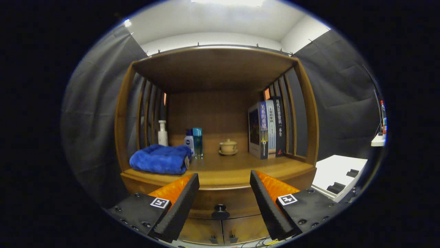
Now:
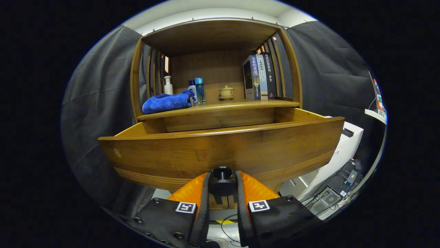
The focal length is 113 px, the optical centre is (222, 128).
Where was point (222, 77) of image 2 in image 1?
[224, 124]
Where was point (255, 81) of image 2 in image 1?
[262, 138]
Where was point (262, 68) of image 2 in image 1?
[272, 120]
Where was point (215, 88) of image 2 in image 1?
[215, 139]
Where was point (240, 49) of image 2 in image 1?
[246, 89]
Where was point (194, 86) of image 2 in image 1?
[191, 138]
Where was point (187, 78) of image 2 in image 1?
[185, 122]
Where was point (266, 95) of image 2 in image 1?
[274, 153]
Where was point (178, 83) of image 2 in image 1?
[174, 127]
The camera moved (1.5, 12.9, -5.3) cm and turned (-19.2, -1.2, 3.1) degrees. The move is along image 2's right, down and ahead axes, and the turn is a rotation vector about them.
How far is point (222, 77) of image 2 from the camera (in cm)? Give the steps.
Match in image 1: (224, 124)
Lens distortion: too large to triangulate
Estimated depth ≈ 60.9 cm
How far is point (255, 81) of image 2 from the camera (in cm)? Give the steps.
Match in image 1: (262, 138)
Lens distortion: too large to triangulate
Estimated depth ≈ 44.4 cm
